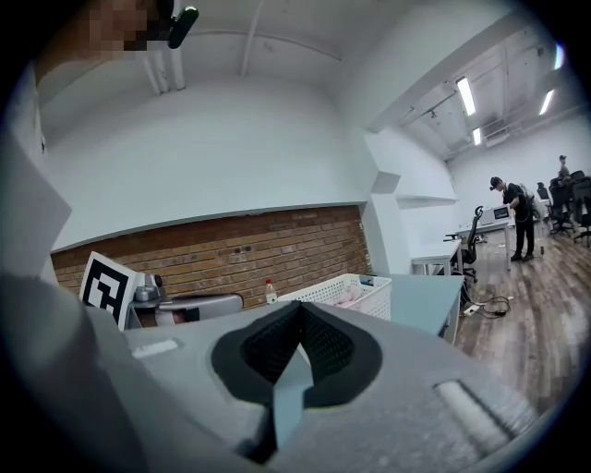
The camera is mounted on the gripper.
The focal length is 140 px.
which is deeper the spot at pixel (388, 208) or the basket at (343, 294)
The spot at pixel (388, 208)
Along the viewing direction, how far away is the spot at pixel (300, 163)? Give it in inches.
39.8 in
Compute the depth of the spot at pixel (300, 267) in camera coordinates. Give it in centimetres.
101.0 cm
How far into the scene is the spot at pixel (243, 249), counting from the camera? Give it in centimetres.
88.9 cm
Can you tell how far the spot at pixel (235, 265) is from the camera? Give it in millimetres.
855 mm
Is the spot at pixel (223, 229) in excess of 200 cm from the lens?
Nope
